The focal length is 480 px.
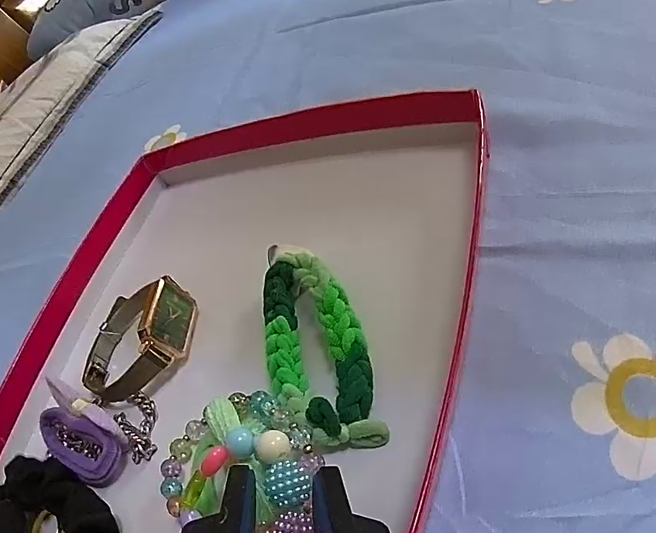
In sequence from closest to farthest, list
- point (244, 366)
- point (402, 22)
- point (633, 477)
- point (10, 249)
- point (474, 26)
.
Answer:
point (633, 477), point (244, 366), point (474, 26), point (402, 22), point (10, 249)

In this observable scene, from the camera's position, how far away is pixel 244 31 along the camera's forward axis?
430 mm

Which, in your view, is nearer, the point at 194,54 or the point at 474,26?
the point at 474,26

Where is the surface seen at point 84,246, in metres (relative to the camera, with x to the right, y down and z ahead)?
(-0.137, -0.016, 0.249)

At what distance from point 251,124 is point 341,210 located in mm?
82

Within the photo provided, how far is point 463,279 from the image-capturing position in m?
0.169

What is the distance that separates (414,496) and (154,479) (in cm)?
10.1

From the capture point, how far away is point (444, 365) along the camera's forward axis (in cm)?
15.0

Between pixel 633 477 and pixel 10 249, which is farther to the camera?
pixel 10 249

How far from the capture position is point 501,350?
0.146 m

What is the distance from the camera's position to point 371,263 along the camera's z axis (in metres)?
0.190

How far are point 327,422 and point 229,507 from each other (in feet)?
0.168

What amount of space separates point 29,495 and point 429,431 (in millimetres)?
163

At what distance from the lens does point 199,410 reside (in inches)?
6.88

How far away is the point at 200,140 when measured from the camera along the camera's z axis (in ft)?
0.900

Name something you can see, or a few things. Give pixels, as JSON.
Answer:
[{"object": "coloured beaded bracelet", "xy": [286, 490]}]

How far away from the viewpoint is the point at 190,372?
19.0cm

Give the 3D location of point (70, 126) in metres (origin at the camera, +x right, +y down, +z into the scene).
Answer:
(-0.302, -0.184, 0.506)
